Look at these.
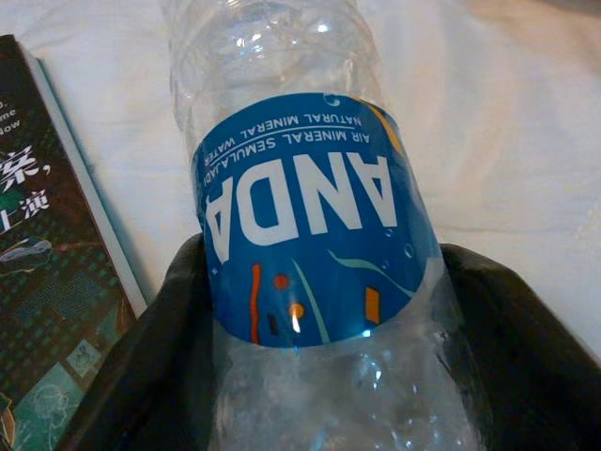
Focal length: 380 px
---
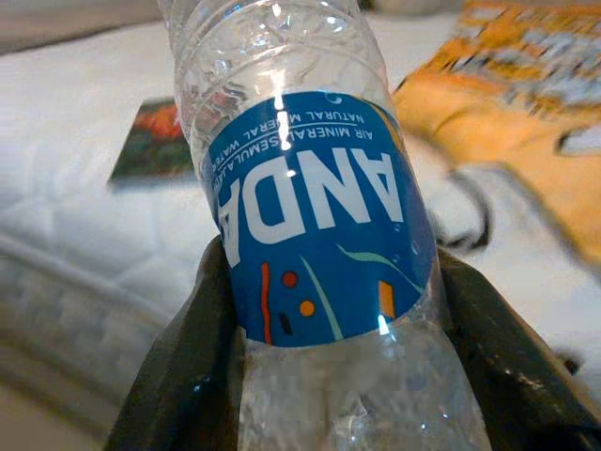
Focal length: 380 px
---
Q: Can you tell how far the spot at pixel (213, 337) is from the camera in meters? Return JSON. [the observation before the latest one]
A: {"value_m": 0.078}
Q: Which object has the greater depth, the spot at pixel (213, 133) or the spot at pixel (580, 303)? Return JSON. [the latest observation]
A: {"value": "spot at pixel (580, 303)"}
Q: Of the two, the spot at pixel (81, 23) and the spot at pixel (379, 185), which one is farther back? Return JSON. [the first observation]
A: {"value": "spot at pixel (81, 23)"}
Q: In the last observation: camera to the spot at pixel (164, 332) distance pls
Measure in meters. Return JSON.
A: {"value_m": 0.066}
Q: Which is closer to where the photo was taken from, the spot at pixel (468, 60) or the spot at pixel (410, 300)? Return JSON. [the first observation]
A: {"value": "spot at pixel (410, 300)"}
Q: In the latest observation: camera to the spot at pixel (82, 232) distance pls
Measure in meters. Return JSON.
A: {"value_m": 0.387}
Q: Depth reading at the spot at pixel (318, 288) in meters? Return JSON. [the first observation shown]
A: {"value_m": 0.068}
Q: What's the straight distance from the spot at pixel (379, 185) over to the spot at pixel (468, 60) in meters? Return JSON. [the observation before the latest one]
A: {"value_m": 0.114}
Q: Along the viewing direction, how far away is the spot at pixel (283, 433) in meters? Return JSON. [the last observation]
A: {"value_m": 0.069}
